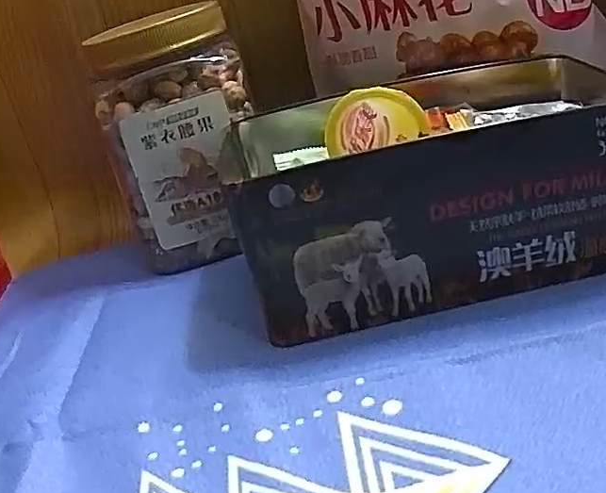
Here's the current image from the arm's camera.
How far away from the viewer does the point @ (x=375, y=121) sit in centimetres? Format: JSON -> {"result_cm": 31.2}
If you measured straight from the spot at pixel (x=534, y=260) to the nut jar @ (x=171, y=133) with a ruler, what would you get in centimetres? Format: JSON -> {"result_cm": 21.6}
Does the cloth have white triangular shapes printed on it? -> Yes, white triangular shapes are printed on the cloth.
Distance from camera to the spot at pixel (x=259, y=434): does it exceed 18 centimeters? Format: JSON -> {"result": true}
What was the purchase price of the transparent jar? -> The purchase price of the jar cannot be determined from the photograph.
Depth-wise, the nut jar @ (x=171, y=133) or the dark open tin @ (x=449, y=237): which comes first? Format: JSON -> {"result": "dark open tin"}
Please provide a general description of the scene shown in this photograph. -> An open dark tin decorated with pictures of sheep stands on a blue cloth with white patterns, and it holds several packaged items. Beside it is a clear jar of nuts with a gold-coloured lid. A snack package with Chinese lettering stands behind the tin, and a brown wood-grained surface is visible in the background.
